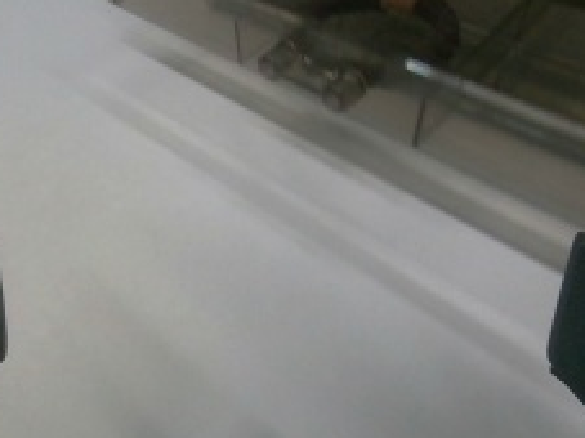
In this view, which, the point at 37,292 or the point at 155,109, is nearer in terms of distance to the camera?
the point at 37,292

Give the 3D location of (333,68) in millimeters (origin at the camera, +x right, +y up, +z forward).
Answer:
(12, 46, 176)

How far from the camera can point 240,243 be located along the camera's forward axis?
19.4 centimetres

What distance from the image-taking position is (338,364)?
166 millimetres

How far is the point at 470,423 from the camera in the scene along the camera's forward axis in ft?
0.515

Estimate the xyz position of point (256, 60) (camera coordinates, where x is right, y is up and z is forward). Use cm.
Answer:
(-1.3, 5.6, 19.7)

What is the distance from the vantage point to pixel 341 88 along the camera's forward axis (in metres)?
0.169

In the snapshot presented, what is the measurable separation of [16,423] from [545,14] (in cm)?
21.5

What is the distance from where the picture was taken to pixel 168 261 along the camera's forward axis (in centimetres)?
18.8

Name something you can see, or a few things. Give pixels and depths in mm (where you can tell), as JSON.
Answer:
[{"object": "ring", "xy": [390, 6]}, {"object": "small metal handle", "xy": [310, 68], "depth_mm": 179}]

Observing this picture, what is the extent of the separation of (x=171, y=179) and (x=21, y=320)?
0.249ft

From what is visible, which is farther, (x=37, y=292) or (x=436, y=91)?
(x=37, y=292)

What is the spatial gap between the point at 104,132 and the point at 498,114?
0.155 m

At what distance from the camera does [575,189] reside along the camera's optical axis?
0.150 metres

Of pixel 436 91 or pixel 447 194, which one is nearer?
pixel 436 91

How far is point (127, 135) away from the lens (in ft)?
0.752

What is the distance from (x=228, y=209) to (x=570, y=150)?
10.9 centimetres

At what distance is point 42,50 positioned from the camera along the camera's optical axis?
0.270 m
